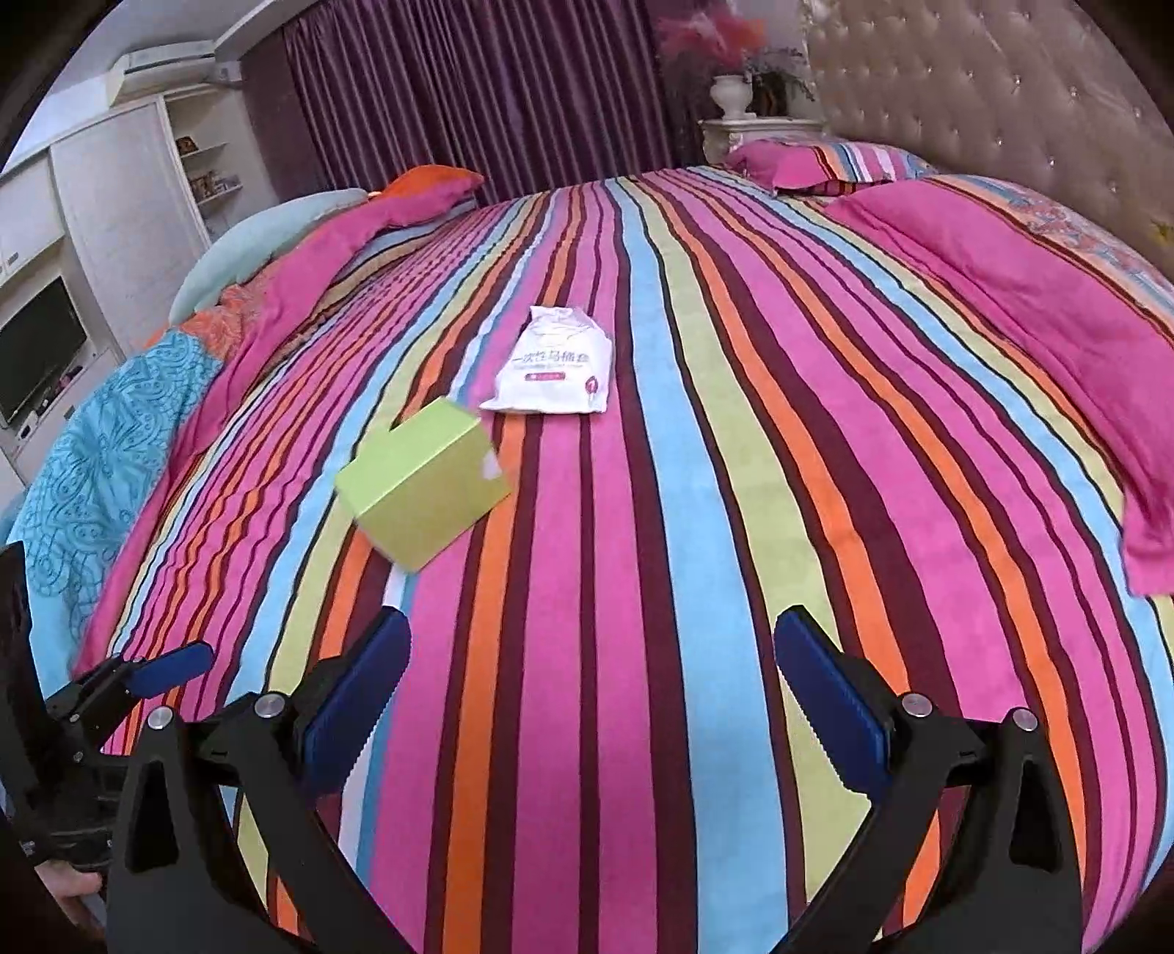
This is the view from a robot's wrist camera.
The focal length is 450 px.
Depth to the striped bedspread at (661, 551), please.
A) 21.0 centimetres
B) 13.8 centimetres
A) 21.0 centimetres
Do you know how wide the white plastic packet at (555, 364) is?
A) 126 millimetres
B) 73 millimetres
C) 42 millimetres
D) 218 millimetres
B) 73 millimetres
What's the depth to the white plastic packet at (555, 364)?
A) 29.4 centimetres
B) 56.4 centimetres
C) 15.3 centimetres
A) 29.4 centimetres
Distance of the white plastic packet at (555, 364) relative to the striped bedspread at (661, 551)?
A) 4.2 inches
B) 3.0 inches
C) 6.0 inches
C) 6.0 inches
